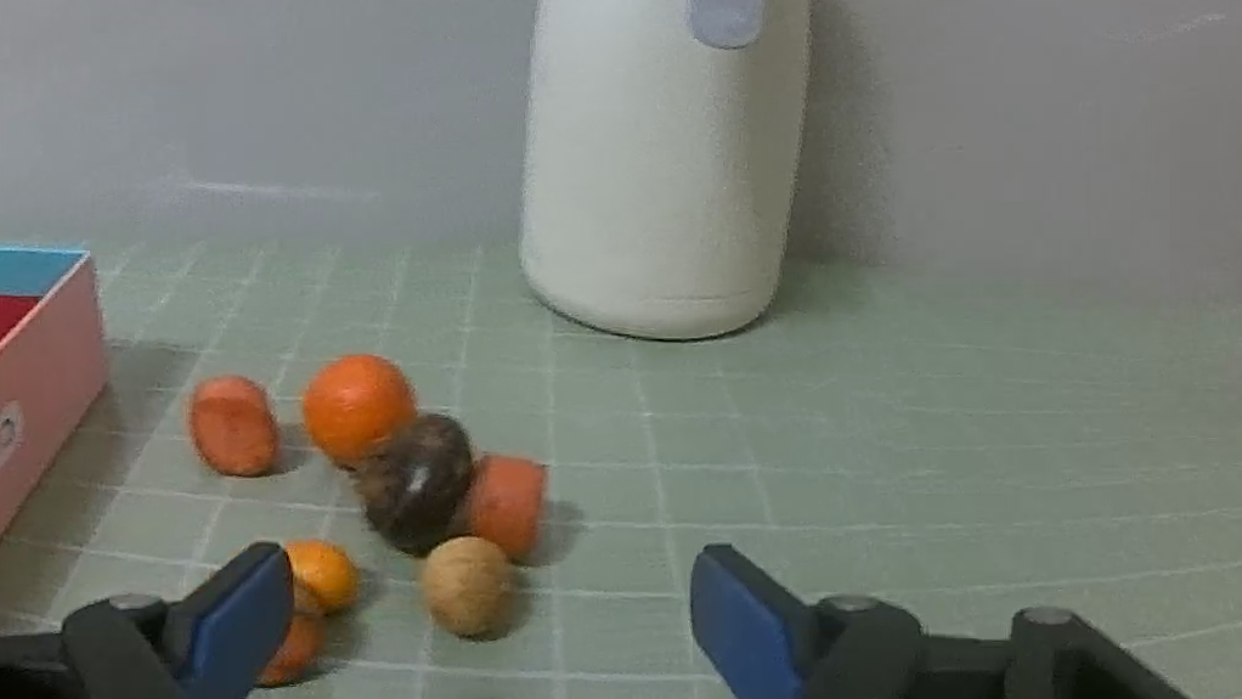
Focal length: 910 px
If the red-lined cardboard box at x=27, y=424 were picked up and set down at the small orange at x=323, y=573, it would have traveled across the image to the right.
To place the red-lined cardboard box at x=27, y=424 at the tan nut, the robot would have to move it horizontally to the right in the image.
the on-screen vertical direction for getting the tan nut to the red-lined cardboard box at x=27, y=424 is up
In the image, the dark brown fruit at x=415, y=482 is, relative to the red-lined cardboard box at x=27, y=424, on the right.
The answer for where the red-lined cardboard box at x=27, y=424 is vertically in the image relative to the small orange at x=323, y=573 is up.
